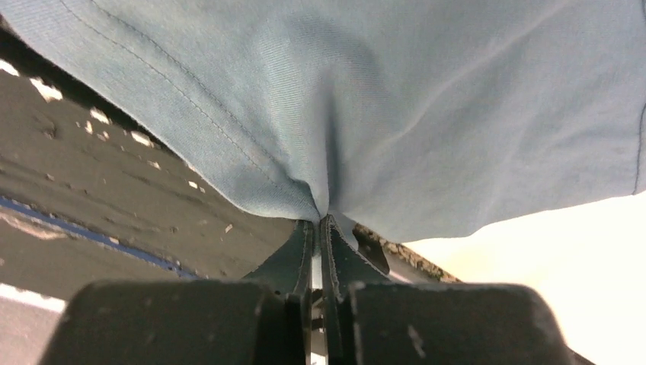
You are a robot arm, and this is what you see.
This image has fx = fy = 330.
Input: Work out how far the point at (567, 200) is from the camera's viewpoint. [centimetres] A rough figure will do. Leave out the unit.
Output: 17
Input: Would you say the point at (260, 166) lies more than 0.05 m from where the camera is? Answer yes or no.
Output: Yes.
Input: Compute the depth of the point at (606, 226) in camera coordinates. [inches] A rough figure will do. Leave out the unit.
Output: 7
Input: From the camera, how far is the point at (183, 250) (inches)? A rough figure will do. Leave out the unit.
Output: 6
